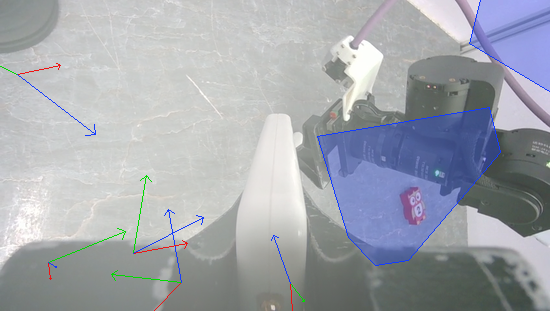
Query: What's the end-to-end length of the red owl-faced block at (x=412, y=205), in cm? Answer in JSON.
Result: {"result_cm": 7.8}
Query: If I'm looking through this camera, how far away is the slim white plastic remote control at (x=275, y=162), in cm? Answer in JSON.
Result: {"result_cm": 10.1}
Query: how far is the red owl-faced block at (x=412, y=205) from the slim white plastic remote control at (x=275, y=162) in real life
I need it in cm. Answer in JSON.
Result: {"result_cm": 54.5}
